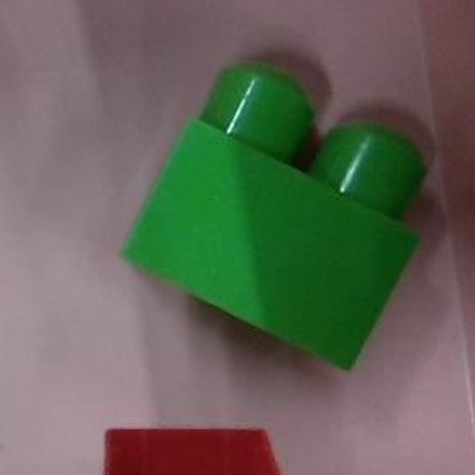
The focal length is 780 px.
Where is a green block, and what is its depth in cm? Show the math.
Position in the image: (282, 245)
Edges: (171, 152), (402, 268)
Apparent span = √((402 - 171)² + (268 - 152)²) = 258 px
Physical span ≈ 6.1 cm
Depth = focal length × physical span / apparent span = 780 × 6.1 / 258 = 18.4 cm
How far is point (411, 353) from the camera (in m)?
0.221
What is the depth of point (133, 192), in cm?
21.8
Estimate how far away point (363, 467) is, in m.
0.224
